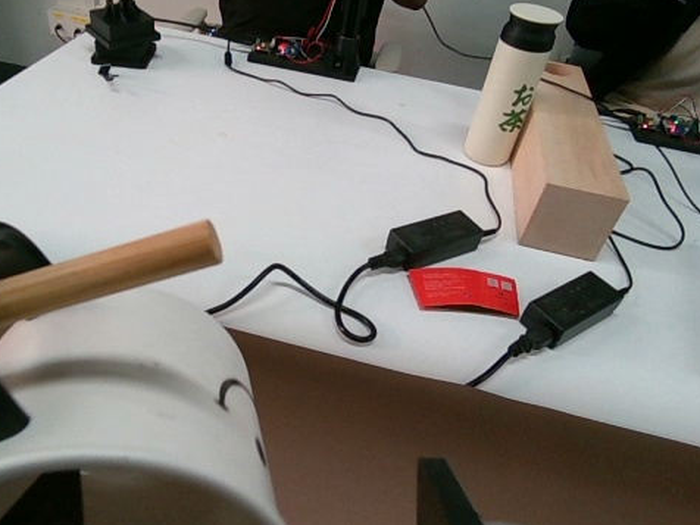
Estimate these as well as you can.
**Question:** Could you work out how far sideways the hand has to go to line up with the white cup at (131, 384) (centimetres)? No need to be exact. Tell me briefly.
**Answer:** Best guess: 3 cm left.

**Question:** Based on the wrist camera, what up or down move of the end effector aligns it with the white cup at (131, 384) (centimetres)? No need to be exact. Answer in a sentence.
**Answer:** That's 3 cm up, gripper frame.

